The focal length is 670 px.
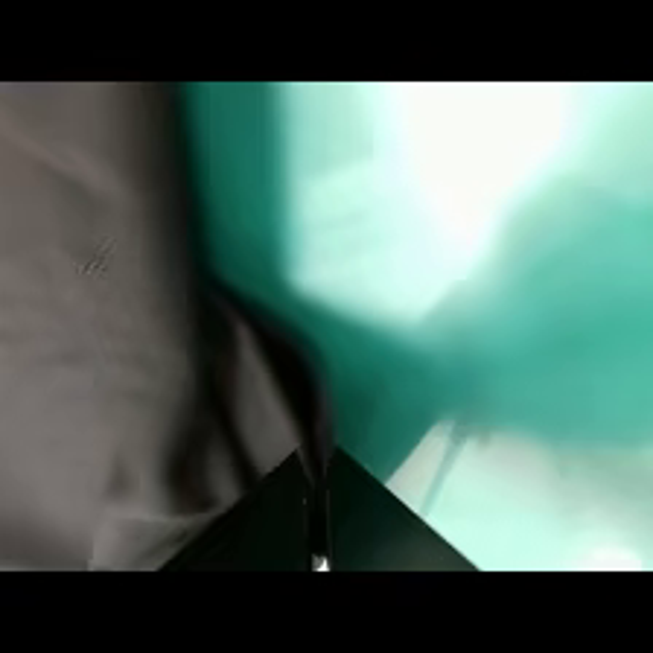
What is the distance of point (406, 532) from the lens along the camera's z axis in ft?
0.371

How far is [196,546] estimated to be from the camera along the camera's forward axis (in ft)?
0.364

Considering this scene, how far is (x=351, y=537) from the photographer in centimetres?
11.3

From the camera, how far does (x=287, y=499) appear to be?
5.11 inches

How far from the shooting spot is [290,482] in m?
0.138
